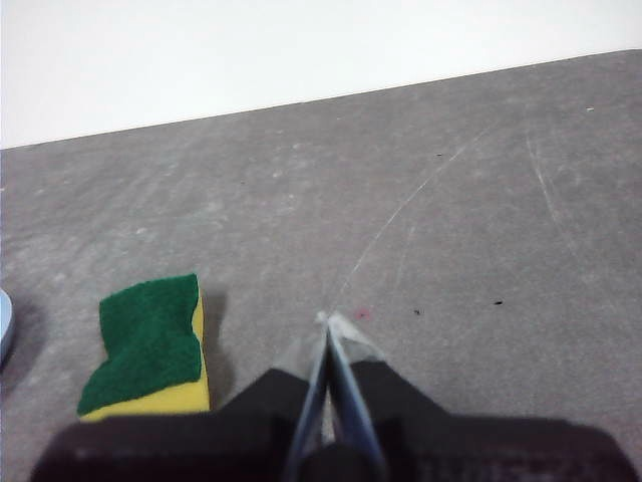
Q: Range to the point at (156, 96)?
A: 0.741 meters
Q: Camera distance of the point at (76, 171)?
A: 0.642 meters
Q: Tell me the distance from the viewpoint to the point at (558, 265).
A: 0.316 meters
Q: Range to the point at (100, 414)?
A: 0.239 meters
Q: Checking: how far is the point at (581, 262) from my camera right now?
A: 0.315 meters
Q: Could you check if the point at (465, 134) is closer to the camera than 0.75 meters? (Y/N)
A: Y
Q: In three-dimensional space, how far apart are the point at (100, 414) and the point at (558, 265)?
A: 0.299 meters
